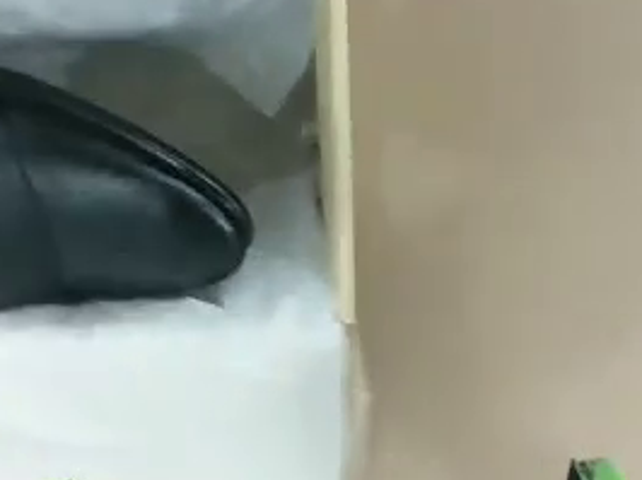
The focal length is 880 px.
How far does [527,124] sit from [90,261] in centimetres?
20.0

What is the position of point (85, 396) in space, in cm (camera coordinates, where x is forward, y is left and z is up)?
(31.0, 8.5, -5.8)

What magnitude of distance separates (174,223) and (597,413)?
25.7cm

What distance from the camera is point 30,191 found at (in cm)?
27.8

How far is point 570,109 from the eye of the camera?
0.376 metres

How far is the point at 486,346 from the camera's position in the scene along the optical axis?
16.51 inches

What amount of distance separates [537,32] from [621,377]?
17.6cm

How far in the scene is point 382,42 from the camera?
370mm

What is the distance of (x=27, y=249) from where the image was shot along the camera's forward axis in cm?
28.4

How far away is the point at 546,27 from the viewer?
1.193ft

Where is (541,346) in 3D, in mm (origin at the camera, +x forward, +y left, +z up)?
(417, -108, -51)

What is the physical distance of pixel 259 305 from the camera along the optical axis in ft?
0.986

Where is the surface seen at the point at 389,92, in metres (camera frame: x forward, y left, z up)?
(0.378, -0.030, 0.064)

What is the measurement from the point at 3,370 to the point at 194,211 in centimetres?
9.5

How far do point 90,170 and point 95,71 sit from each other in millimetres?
58

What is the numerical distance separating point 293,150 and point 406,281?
4.23 inches

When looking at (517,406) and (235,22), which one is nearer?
(235,22)

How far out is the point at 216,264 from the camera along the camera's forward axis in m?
0.290

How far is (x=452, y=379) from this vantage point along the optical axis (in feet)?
1.401
